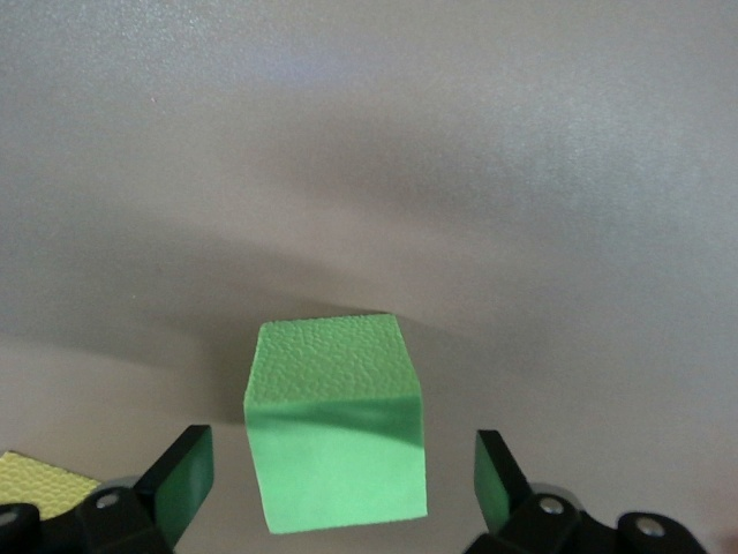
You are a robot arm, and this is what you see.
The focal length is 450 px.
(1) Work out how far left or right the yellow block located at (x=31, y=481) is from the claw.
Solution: Left by 14.8 centimeters.
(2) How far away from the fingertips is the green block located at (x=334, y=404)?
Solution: ~2.9 centimeters.
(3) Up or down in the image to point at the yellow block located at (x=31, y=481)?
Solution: Down.
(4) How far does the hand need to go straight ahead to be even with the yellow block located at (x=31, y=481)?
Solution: ~3.8 centimeters.
